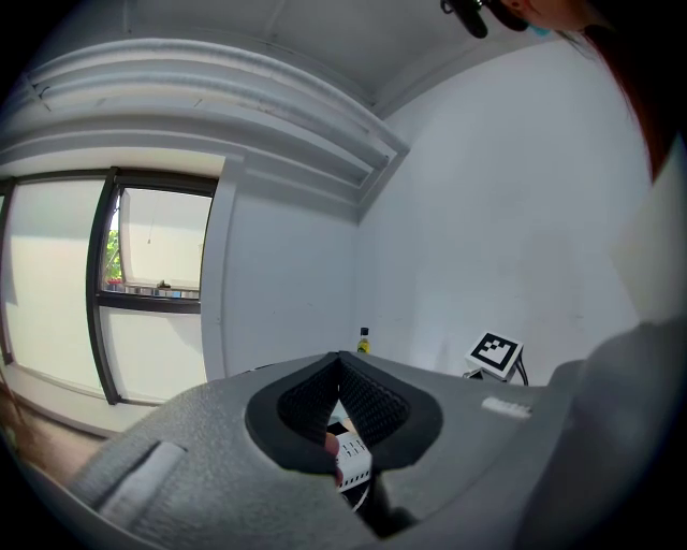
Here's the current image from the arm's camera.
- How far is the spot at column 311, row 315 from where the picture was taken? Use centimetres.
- 106.1 cm
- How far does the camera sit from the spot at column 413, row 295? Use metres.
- 0.863 m
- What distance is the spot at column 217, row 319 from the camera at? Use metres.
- 0.717 m
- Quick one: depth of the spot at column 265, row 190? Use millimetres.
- 888 mm
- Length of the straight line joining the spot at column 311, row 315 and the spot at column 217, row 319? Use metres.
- 0.572 m
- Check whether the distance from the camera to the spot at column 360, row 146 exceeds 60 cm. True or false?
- true
